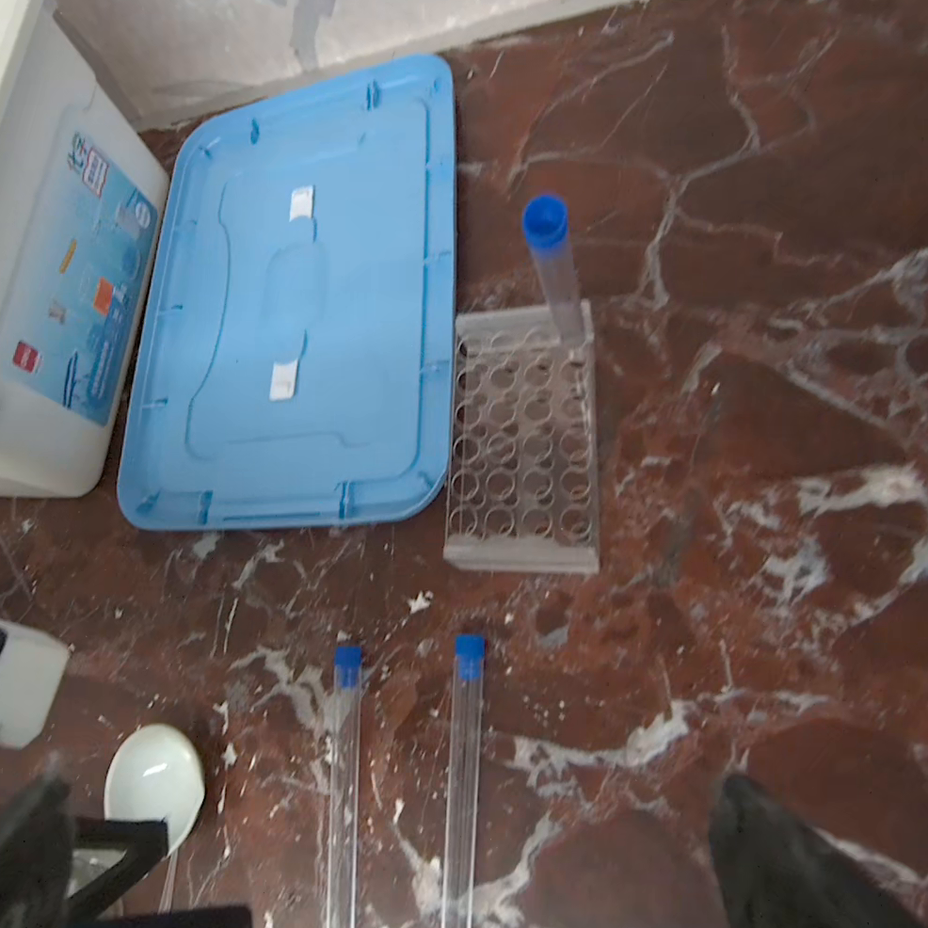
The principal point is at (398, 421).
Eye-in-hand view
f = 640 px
> Measured from the gripper fingertips, where does the blue-capped test tube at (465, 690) sit? Use cm and the camera axes x right, y up, z backward, and give x, y, z.
[4.5, -7.3, -23.9]
> Could you estimate how far the blue lid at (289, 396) is from the gripper's fingertips in each direction? Please give signed x, y, z in cm, where the axes are x right, y up, z backward.
[-6.2, 7.7, -34.2]
